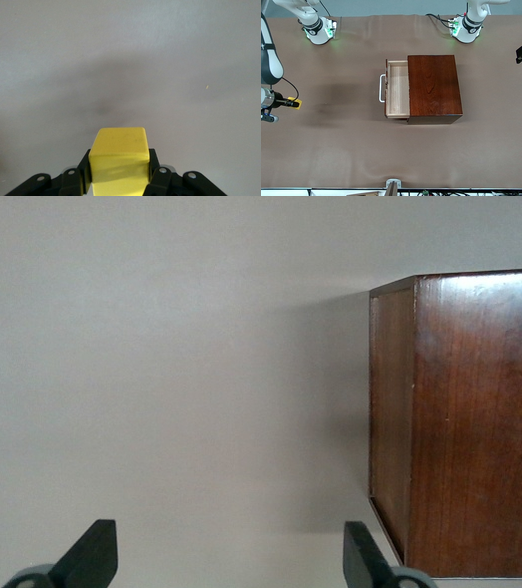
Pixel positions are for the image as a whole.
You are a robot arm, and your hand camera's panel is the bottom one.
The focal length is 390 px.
Question: Looking at the image, is the dark reddish-brown box @ (480, 422) situated on the gripper's left or right?
Answer: Right.

Question: in gripper frame, up/down to the dark reddish-brown box @ (480, 422) (cm)?
Answer: Up by 1.3 cm.

Question: How far ahead of the fingertips, along the gripper's axis, is the dark reddish-brown box @ (480, 422) (cm)?
Answer: 24.6 cm.

